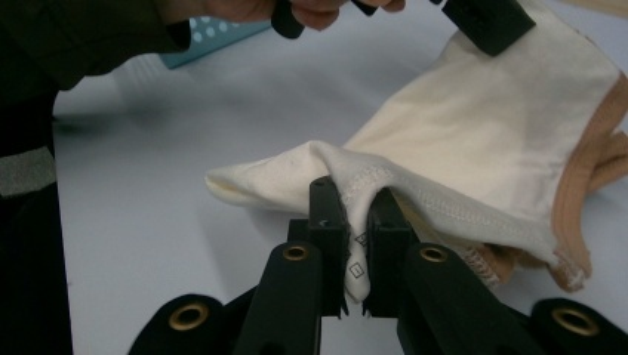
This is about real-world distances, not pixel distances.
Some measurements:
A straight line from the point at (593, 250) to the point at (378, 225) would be 16.1 cm long.
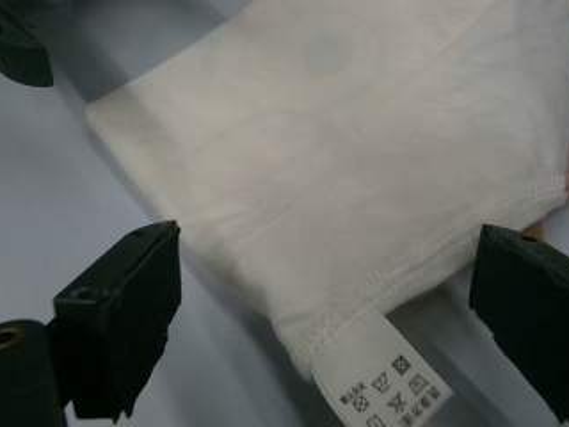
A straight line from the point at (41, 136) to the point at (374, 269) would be 15.2 cm long.
